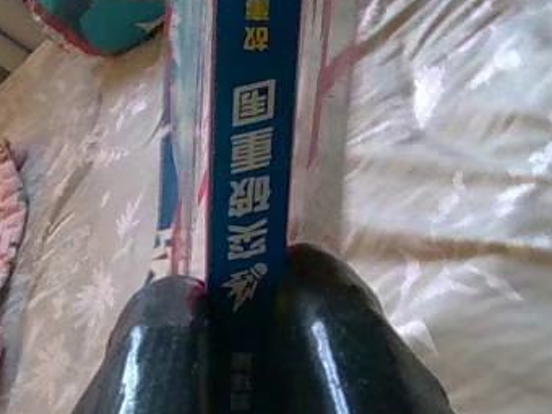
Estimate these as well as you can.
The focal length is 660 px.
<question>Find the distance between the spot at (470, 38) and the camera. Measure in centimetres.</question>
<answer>Maybe 53.8 cm.</answer>
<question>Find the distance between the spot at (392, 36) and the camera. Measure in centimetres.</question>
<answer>Maybe 61.0 cm.</answer>
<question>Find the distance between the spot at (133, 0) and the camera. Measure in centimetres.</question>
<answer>Maybe 93.1 cm.</answer>
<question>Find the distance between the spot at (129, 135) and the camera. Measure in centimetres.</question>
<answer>Maybe 87.8 cm.</answer>
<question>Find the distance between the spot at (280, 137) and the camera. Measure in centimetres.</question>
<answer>Maybe 8.2 cm.</answer>
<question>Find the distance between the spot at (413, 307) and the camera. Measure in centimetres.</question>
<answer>Maybe 41.5 cm.</answer>
